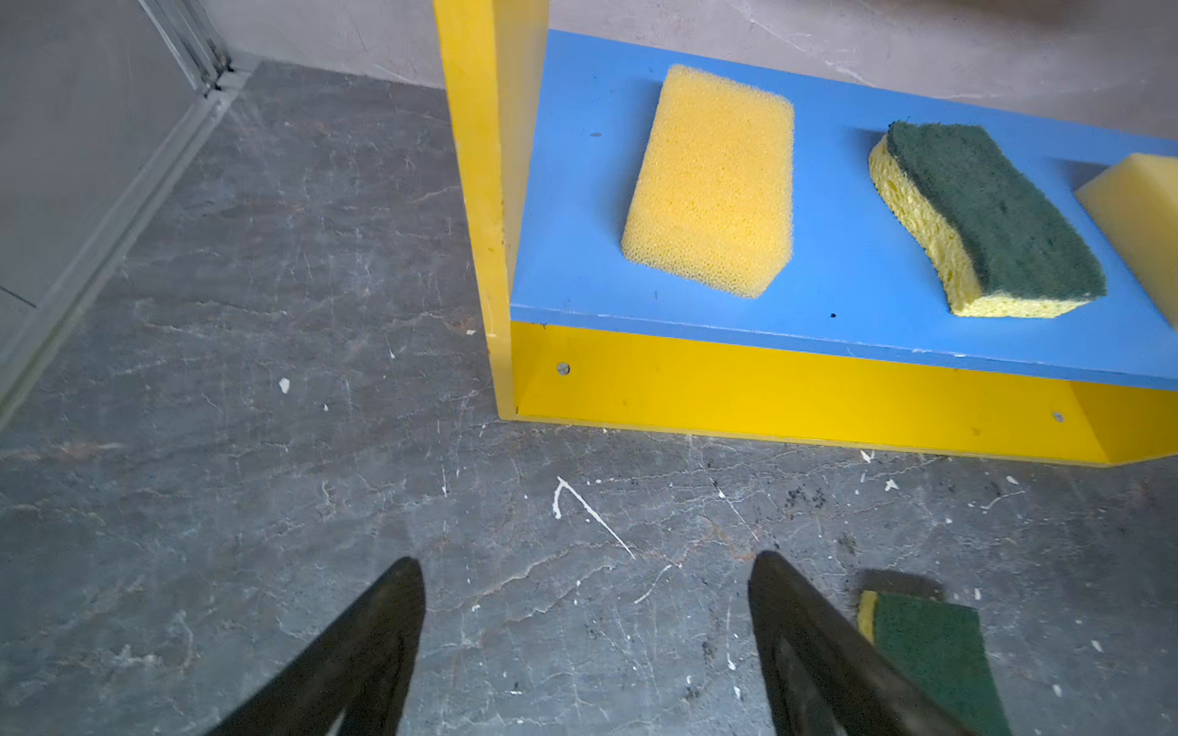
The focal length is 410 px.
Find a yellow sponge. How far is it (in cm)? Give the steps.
Position in the image: (709, 223)
Edge pixels: (643, 162), (790, 202)
Apparent size = √((790 - 643)² + (202 - 162)²) = 152 px
Actual size ≈ 6.9 cm
Depth = focal length × actual size / apparent size = 410 × 6.9 / 152 = 18.6 cm
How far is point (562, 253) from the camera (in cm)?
19.0
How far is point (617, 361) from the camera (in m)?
0.318
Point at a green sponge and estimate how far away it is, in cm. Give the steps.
Position in the image: (1016, 264)
Edge pixels: (925, 124), (1043, 317)
Apparent size = √((1043 - 925)² + (317 - 124)²) = 226 px
Actual size ≈ 11.4 cm
Depth = focal length × actual size / apparent size = 410 × 11.4 / 226 = 20.7 cm
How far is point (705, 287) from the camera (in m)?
0.192
